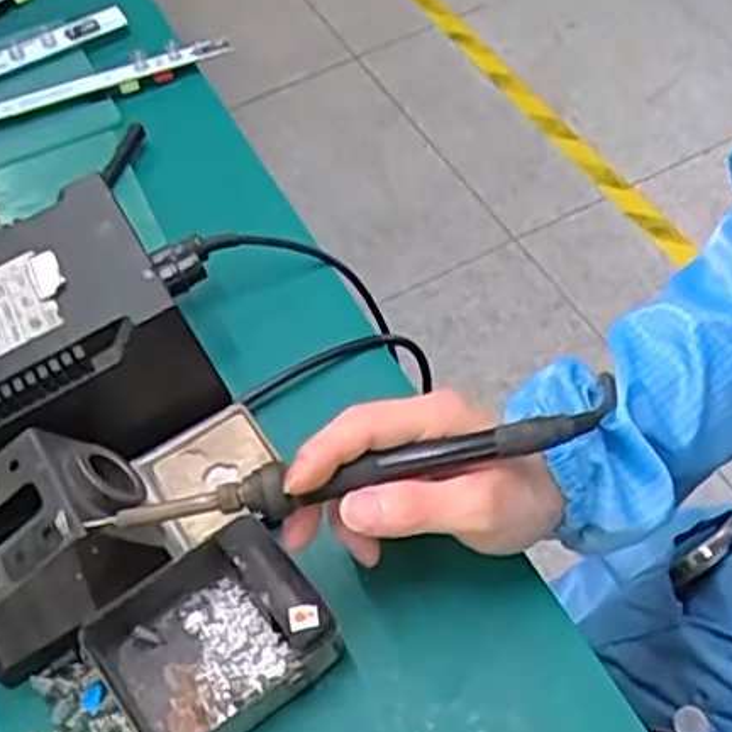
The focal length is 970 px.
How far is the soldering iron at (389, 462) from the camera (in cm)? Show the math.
Edge pixels: (85, 529), (616, 385)
Real size across the line of sight ≈ 22.5 cm
Size in the image = √((616 - 85)² + (529 - 385)²) = 550 px
Distance from the camera = focal length · real size / size in the image = 970 · 22.5 / 550 = 39.7 cm
